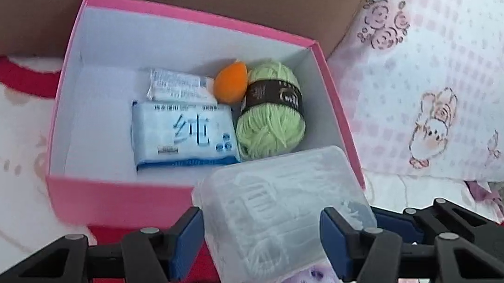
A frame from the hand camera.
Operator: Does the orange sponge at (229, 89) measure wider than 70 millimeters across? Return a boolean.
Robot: false
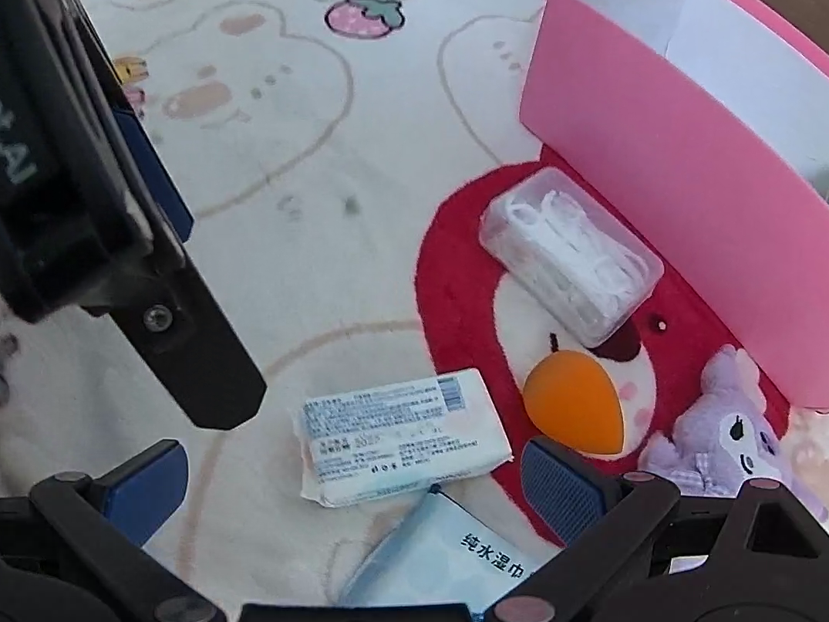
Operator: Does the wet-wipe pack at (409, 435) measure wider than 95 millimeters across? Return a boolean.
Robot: false
